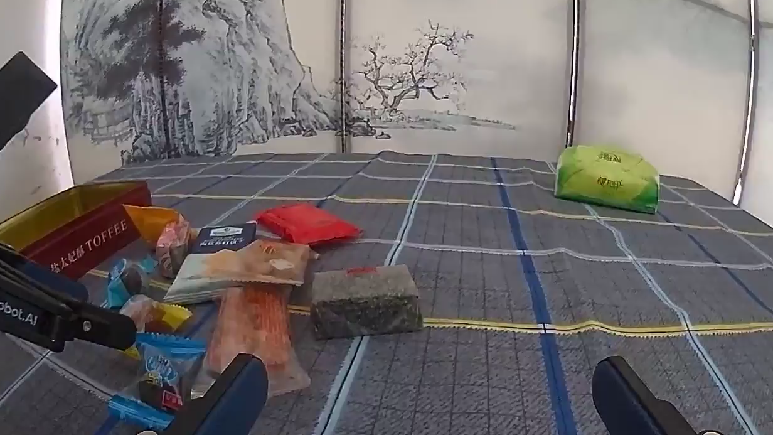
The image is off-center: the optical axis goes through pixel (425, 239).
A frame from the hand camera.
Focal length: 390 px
Question: From the gripper camera's point of view, where exactly is the green tissue pack? Please answer with x, y, z in centimeters using the axes x right, y down, z forward.
Answer: 20.5, -8.8, 44.8

